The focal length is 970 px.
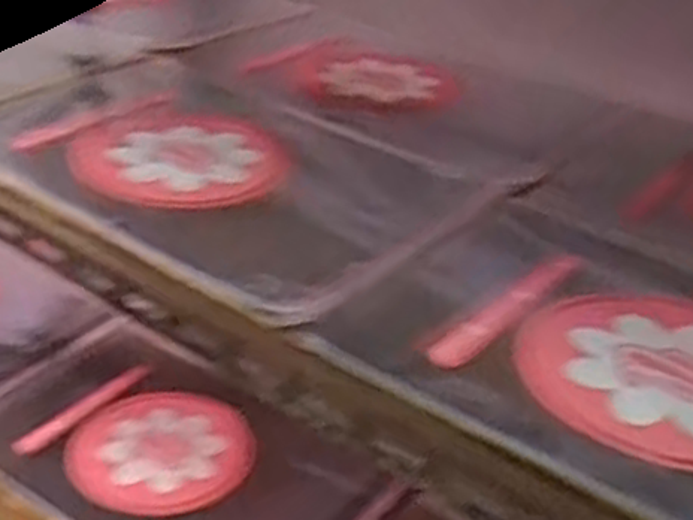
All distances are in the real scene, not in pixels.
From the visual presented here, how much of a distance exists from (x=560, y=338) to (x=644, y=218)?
0.171 meters

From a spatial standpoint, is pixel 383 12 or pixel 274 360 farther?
pixel 383 12

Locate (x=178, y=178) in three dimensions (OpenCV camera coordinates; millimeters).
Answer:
(-126, -61, 728)

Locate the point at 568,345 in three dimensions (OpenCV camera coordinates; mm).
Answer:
(128, 50, 565)

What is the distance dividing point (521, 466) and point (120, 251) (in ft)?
0.996

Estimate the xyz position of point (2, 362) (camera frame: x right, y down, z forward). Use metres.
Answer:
(-0.375, 0.111, 1.053)

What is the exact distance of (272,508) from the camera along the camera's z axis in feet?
3.640

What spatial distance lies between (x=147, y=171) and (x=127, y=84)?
0.673 feet

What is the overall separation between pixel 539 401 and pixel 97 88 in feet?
1.788

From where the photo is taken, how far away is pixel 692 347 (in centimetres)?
57.4

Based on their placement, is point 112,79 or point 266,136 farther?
point 112,79

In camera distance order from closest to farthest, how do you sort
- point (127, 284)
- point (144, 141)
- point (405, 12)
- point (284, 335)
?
point (284, 335), point (127, 284), point (144, 141), point (405, 12)

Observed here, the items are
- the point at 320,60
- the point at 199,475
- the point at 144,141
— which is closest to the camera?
the point at 144,141

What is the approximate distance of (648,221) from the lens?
27.43 inches

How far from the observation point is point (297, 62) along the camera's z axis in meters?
0.965

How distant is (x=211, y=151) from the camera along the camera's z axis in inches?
30.63

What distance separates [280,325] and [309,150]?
0.281 metres

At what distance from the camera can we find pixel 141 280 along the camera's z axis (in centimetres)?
63.0

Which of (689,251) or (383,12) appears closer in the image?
(689,251)

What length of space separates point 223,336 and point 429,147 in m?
0.306

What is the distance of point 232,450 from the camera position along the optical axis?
0.935 m

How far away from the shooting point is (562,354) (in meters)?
0.557

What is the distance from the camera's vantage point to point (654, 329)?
58.4 centimetres
